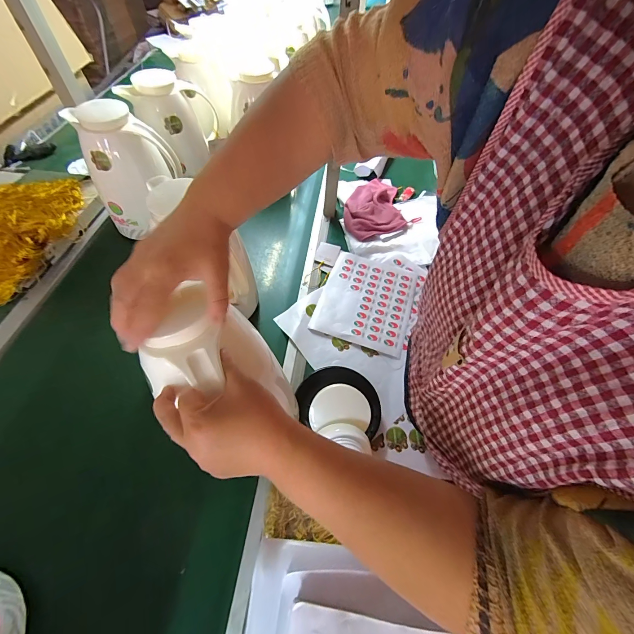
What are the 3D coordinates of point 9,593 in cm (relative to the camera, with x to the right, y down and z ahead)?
(-36.2, 32.6, 35.9)

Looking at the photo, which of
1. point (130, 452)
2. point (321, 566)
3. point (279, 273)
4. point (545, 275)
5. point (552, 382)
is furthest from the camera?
point (279, 273)

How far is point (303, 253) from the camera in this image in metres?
0.738

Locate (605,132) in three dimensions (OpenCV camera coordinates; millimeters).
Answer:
(165, -105, 174)

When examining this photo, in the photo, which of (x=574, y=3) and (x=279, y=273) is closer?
(x=574, y=3)

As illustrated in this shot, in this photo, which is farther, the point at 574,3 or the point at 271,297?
the point at 271,297

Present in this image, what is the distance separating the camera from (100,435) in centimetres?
55.6

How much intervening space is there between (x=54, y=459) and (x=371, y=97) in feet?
2.284

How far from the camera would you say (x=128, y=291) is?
0.269m

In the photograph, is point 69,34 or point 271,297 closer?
point 271,297

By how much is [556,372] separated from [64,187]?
3.221 ft

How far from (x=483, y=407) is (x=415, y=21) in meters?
0.308

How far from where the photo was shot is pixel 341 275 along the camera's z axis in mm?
688

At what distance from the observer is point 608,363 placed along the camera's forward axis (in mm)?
171

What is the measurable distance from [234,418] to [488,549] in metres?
0.210

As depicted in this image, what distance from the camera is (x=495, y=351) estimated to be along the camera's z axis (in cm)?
21.8

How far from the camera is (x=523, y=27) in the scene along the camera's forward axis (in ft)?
0.614

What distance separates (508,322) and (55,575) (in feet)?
2.049

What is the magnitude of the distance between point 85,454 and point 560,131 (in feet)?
2.437

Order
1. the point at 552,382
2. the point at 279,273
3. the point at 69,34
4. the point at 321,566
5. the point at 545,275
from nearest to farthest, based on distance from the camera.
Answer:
1. the point at 545,275
2. the point at 552,382
3. the point at 321,566
4. the point at 279,273
5. the point at 69,34

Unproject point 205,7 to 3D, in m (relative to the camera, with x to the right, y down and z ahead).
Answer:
(-0.546, -1.514, 1.494)

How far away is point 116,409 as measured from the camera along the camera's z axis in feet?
1.935

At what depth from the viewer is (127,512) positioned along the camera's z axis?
0.483 meters
